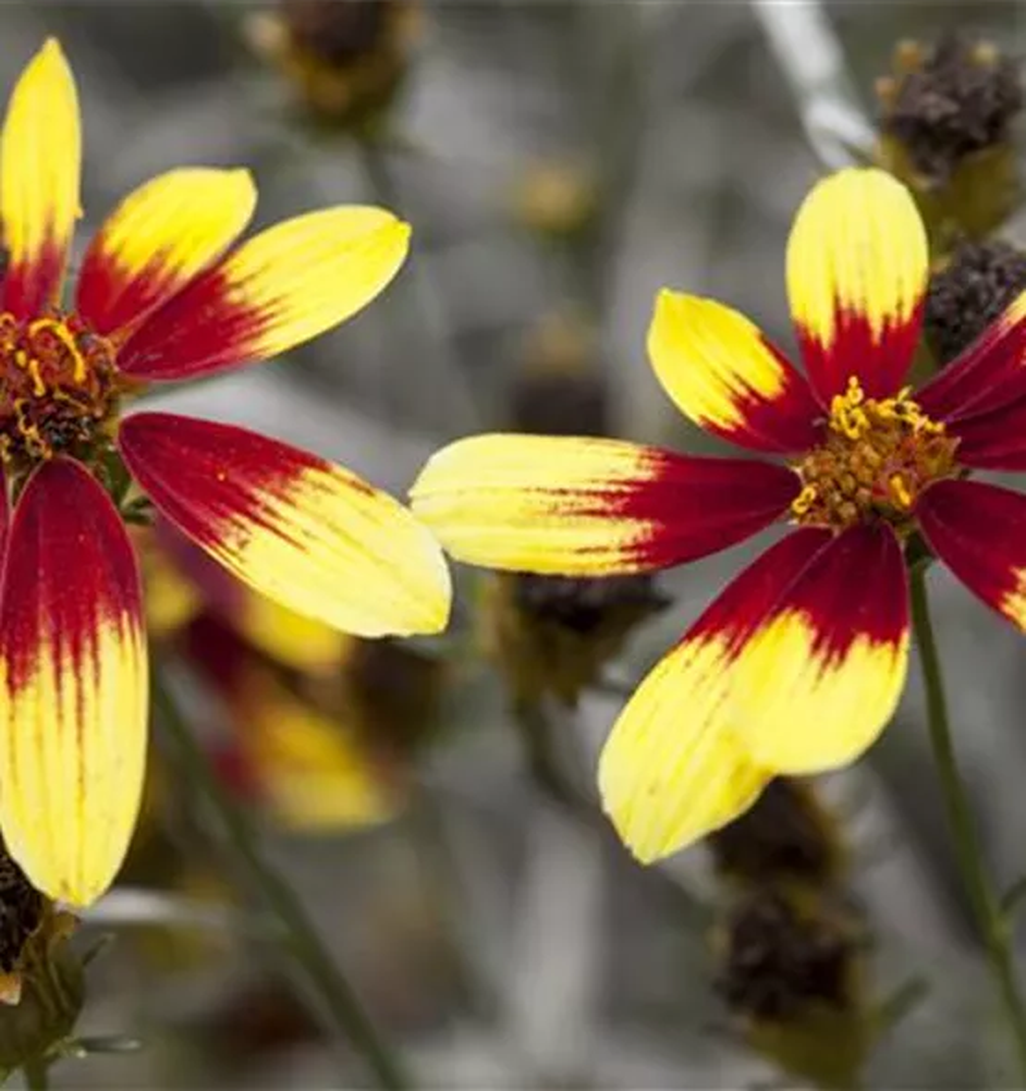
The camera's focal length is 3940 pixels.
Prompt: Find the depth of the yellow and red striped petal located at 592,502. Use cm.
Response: Estimated at 19.6 cm.

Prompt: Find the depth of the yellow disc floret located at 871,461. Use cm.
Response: Estimated at 19.9 cm.

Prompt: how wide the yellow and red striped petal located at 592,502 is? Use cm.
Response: Looks like 0.7 cm.

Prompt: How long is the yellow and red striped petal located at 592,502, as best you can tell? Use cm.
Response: 1.8 cm.

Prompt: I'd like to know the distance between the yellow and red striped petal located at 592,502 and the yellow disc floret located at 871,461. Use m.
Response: Looks like 0.015 m.

